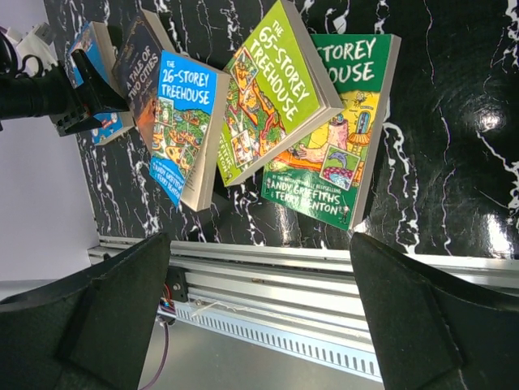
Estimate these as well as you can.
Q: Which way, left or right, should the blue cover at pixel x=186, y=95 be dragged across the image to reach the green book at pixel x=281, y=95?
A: right
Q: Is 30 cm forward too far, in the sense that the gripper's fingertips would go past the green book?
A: yes
